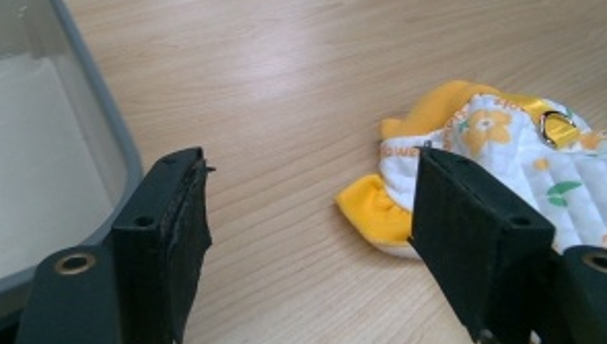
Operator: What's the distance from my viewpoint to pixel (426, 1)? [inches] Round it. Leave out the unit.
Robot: 18
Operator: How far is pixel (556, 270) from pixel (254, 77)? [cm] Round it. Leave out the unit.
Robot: 29
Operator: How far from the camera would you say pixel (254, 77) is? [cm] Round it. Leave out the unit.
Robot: 34
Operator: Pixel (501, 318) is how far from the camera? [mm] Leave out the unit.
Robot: 77
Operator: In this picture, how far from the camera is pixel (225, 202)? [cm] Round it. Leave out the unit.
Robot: 26
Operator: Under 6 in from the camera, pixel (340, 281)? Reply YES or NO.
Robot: NO
